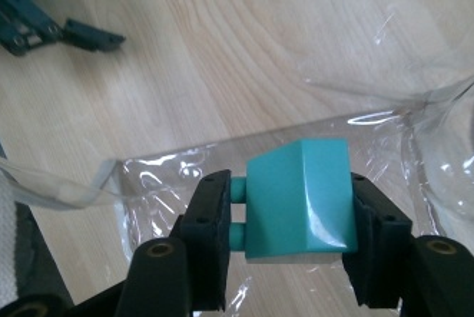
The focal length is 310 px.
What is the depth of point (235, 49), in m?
0.24
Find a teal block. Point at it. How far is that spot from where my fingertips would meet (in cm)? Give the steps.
Where the fingertips would meet: at (280, 190), depth ≈ 11.2 cm
Teal block: at (300, 192), depth ≈ 8.4 cm
Forward = object depth - fingertip depth = 8.4 - 11.2 = -2.8 cm
Right of the fingertips ≈ 0.3 cm
Down from the fingertips ≈ -0.1 cm
Straight-line distance = √(forward² + right² + down²) = √((-2.8)² + 0.3² + (-0.1)²) = 2.8 cm
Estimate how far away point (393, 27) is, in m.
0.24
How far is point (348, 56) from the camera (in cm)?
24.0
